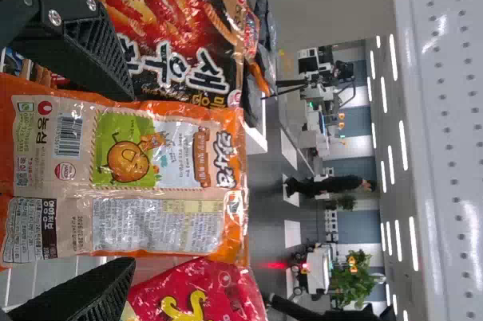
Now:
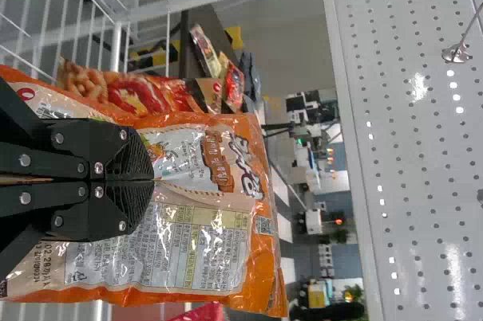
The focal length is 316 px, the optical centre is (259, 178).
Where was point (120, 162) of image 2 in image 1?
moved
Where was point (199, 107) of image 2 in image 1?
[221, 15]
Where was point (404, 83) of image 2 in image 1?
out of view
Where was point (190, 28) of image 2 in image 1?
out of view
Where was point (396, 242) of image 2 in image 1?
[460, 179]
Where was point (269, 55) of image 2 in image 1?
[286, 2]
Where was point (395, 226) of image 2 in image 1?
[460, 160]
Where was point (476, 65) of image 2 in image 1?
out of view
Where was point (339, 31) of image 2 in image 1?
out of view
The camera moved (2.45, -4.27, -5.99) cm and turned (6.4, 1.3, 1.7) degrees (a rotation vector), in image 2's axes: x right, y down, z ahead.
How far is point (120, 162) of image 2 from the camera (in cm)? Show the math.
Match in image 1: it moved, so can't triangulate
Depth ≈ 14.5 cm
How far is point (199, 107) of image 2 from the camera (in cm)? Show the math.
Match in image 1: (221, 15)
Lens distortion: small
Corrected for the turn = (221, 15) rotated by (-6.4, -1.3, -1.7) degrees = (212, 58)
Disparity in y = 58 − 107 = -49 px
Pixels from centre = 58 − 178 = -120 px
Depth = (focal length × move down − pixels from centre × move ahead) / disparity = (316 × (-4.27) − (-120) × (-5.99)) / (-49) = (-1349.32 − 718.8) / (-49) = -2068.12 / (-49) = 42.2 cm
